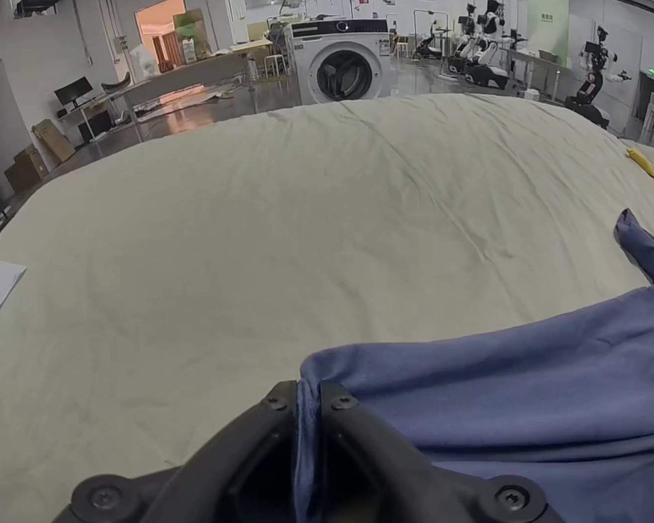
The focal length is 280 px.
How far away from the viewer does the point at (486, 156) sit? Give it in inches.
14.9 in
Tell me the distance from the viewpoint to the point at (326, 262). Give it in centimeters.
24.1 cm
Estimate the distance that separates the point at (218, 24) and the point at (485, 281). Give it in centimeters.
669.3 cm
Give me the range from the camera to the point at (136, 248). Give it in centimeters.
27.5 cm
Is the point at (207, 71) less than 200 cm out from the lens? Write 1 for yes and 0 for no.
1
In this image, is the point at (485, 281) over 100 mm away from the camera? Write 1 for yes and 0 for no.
1
